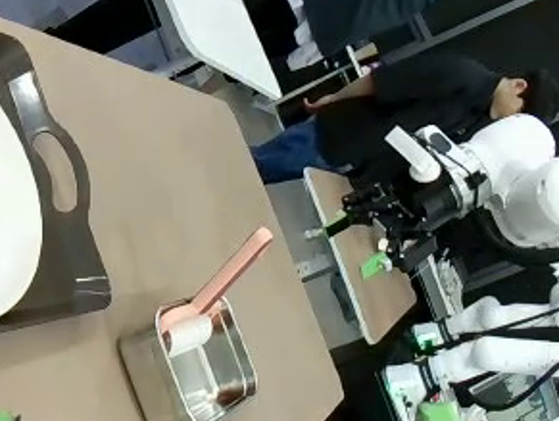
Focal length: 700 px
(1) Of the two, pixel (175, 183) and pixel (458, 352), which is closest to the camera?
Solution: pixel (175, 183)
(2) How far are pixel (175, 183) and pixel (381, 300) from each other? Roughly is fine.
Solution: around 5 ft
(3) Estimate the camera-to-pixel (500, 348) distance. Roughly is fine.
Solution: around 7 ft
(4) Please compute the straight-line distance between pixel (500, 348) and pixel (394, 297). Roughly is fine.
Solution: around 2 ft
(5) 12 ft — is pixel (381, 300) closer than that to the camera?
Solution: yep
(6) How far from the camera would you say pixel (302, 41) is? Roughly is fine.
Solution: around 10 ft
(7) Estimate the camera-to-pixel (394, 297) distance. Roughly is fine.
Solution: around 9 ft
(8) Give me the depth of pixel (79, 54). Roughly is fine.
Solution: around 3 ft
